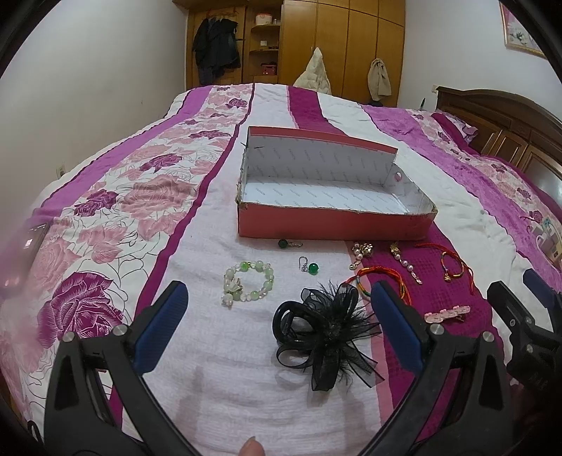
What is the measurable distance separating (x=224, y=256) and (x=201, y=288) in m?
0.045

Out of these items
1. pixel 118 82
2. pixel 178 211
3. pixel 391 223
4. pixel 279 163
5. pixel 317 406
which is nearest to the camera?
pixel 317 406

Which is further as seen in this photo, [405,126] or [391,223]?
[405,126]

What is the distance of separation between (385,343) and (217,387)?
0.139 metres

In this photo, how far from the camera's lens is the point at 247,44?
7.197 feet

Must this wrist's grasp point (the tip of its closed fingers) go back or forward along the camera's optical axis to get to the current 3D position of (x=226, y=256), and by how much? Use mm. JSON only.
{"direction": "forward", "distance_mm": 86}

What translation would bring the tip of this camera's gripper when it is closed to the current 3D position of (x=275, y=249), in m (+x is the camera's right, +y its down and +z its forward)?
(-0.002, -0.006, 0.102)

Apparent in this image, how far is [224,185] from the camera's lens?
1.070ft

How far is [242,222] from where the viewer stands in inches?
9.08

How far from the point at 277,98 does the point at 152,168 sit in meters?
0.935

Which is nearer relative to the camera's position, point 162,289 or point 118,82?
point 162,289

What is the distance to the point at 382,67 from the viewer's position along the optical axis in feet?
6.291

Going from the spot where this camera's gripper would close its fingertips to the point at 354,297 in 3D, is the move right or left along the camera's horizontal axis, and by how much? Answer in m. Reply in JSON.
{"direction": "right", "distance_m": 0.056}

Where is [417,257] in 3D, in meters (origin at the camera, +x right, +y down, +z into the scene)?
(0.182, 0.045, 0.234)

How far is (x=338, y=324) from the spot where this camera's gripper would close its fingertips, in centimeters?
5.4

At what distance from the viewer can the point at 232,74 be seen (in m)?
2.471

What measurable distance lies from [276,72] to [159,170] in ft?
8.528

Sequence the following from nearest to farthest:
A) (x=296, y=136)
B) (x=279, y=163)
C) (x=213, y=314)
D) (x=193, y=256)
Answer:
(x=213, y=314) < (x=193, y=256) < (x=296, y=136) < (x=279, y=163)

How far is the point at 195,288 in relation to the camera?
181mm

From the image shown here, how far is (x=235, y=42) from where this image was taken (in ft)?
6.998

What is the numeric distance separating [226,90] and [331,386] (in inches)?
52.63

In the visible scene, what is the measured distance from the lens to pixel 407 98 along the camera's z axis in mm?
1982

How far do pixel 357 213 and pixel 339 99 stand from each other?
3.976 feet

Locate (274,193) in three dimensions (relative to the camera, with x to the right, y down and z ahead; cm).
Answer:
(-0.4, -4.4, 32.2)

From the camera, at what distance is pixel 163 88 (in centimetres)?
200.0

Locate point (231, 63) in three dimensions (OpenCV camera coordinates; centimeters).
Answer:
(-63.0, -221.1, 232.8)
